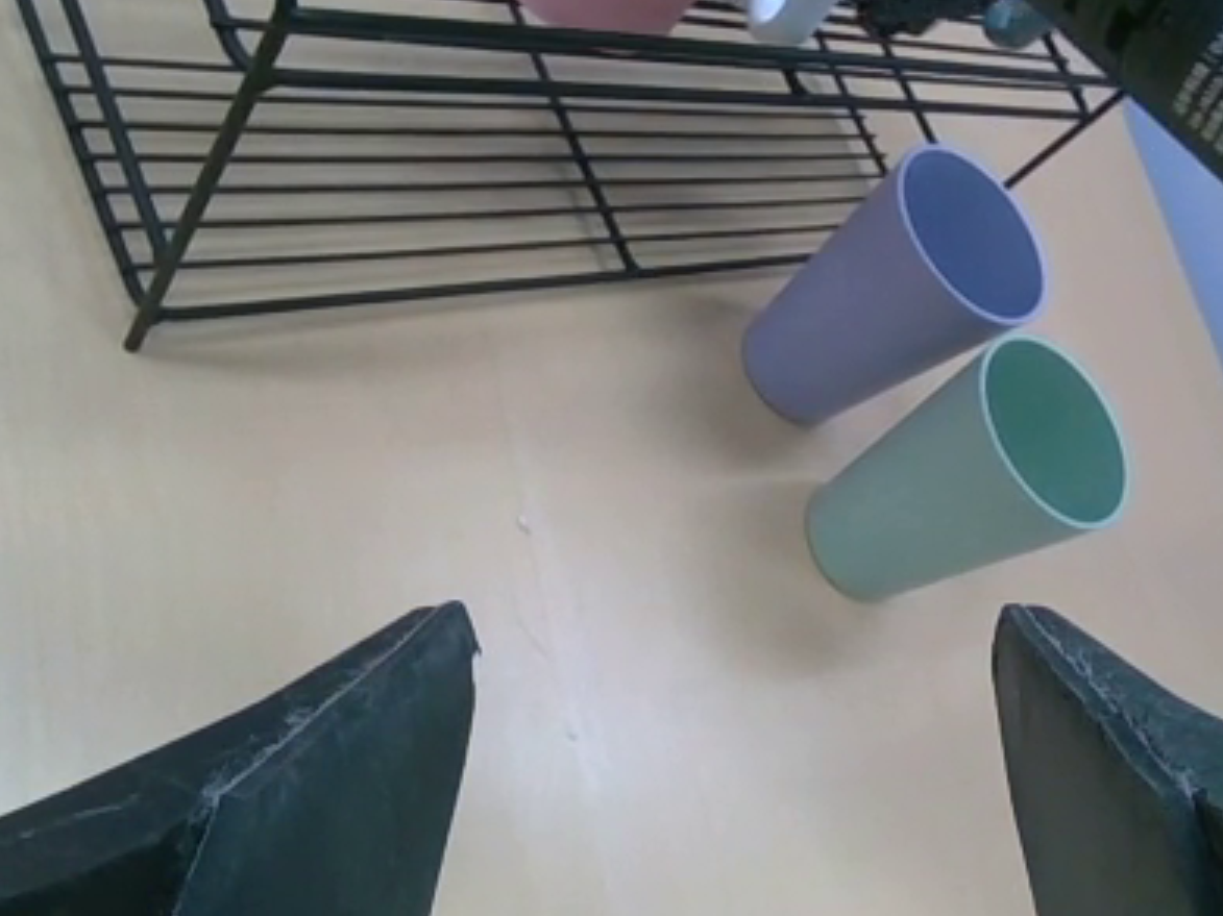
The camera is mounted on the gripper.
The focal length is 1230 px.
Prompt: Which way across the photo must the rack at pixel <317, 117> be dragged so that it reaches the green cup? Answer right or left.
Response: right

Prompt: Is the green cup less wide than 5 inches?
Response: Yep

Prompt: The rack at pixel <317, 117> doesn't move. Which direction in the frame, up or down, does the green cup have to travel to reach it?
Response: up

